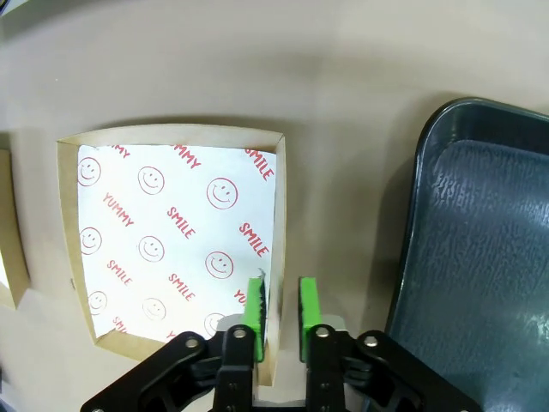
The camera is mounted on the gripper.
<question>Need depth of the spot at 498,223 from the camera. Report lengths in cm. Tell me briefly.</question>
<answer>The spot at 498,223 appears at a camera distance of 14.8 cm.</answer>
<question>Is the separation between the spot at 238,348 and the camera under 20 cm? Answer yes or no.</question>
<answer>Yes</answer>
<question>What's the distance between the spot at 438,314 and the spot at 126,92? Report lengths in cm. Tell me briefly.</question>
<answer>The distance from the spot at 438,314 to the spot at 126,92 is 23.0 cm.</answer>
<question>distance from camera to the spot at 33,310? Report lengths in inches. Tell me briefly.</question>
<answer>The spot at 33,310 has a depth from the camera of 8.9 in.</answer>
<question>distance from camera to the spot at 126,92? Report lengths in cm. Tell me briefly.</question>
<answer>From the viewpoint of this photo, the spot at 126,92 is 15.9 cm away.</answer>
